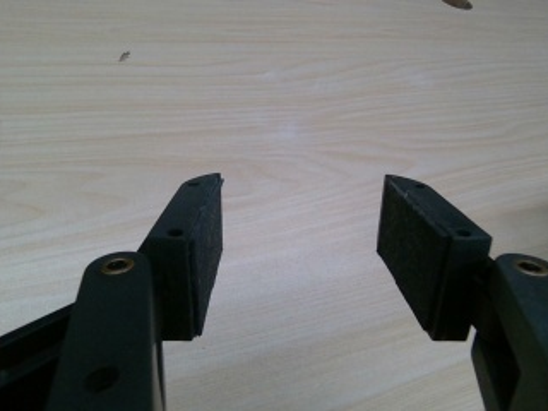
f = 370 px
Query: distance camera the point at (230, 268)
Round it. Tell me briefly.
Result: About 8 in.
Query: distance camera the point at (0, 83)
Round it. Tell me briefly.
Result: About 10 in.
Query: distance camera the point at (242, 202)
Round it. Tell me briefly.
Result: About 9 in.
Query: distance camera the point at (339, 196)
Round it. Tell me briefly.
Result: About 10 in.
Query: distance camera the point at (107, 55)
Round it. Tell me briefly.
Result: About 11 in.
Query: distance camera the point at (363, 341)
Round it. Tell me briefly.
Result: About 7 in.
